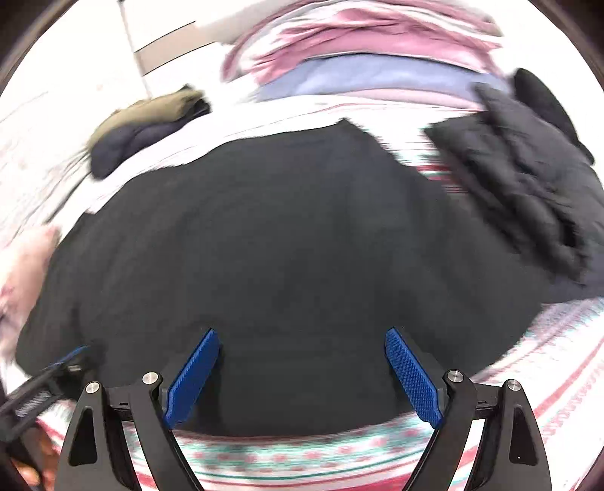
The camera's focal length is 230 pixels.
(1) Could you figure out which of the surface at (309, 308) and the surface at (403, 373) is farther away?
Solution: surface at (309, 308)
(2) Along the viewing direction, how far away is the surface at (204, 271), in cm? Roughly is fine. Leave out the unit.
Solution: 17
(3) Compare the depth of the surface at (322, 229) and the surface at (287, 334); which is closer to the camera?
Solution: surface at (287, 334)
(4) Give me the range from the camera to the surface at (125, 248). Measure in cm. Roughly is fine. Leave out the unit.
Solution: 19
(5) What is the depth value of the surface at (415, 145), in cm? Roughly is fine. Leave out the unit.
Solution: 32
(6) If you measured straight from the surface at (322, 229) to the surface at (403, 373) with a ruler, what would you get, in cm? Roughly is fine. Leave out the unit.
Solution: 12
